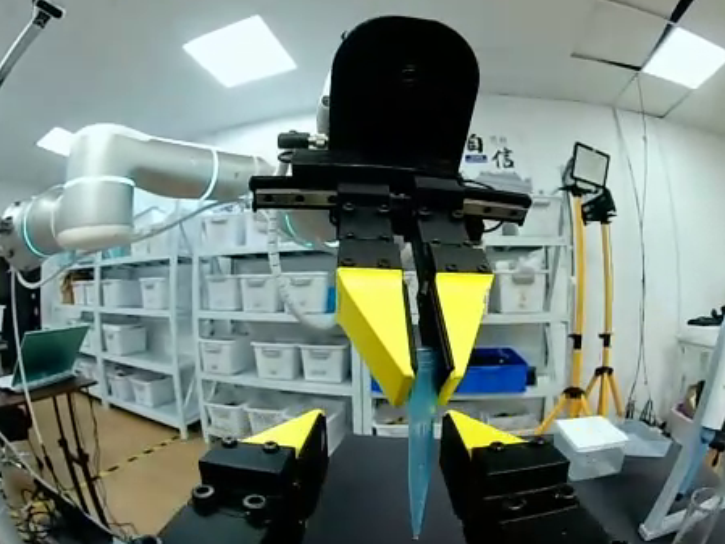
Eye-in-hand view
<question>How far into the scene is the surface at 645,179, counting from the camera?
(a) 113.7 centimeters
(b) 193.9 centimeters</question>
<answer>(b)</answer>
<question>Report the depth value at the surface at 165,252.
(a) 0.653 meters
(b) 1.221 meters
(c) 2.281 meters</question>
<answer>(c)</answer>
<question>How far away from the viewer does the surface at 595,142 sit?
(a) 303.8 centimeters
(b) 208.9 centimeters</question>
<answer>(b)</answer>
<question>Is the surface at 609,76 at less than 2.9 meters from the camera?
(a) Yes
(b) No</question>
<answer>(a)</answer>
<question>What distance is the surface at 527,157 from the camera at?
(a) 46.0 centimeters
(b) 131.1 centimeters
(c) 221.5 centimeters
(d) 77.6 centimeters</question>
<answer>(c)</answer>
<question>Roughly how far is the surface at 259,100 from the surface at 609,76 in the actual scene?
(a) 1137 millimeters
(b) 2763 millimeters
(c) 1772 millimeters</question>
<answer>(b)</answer>
